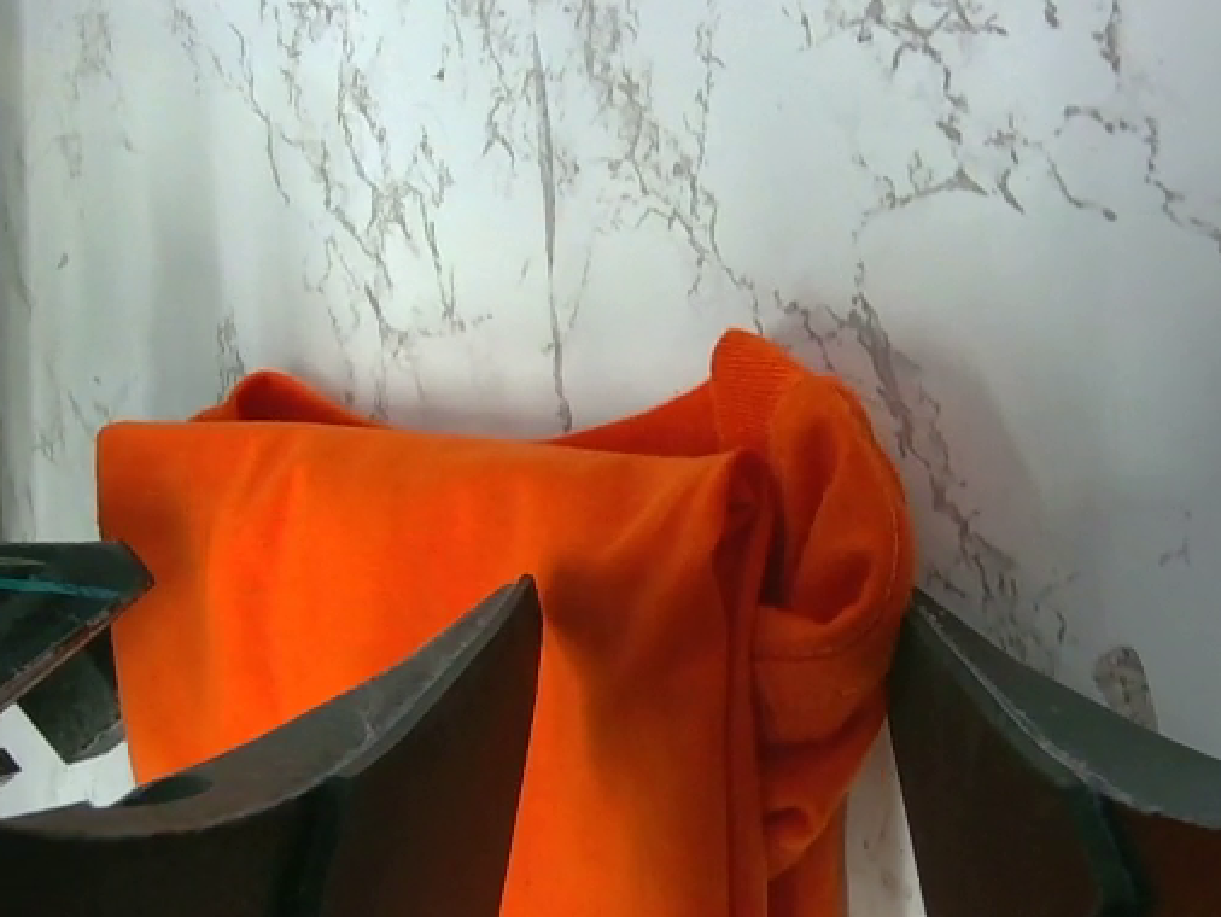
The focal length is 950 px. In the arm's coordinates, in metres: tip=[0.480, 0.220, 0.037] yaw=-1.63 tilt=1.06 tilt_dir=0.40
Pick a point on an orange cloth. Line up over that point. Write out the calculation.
Orange cloth: pixel (713, 544)
Spot straight below the gripper: (709, 606)
Gap right in the image ≈ 0.009 m
Gap up in the image ≈ 0.011 m
Image right, in the arm's axes = (cos(yaw), sin(yaw)) = (cos(-1.63), sin(-1.63)) = (-0.059, -0.998)
Image up, in the arm's axes = (-sin(yaw), cos(yaw)) = (0.998, -0.059)
Move = gap right × image right + gap up × image up = 0.009 × (-0.059, -0.998) + 0.011 × (0.998, -0.059) = (0.010, -0.010) m
New position = tip + move = (0.480, 0.220) + (0.010, -0.010) = (0.490, 0.210) m
Length of the move = √(0.010² + (-0.010)²) = 0.014 m
Lined up before moving (within 0.02 m)? 0.014 < 0.02, so yes
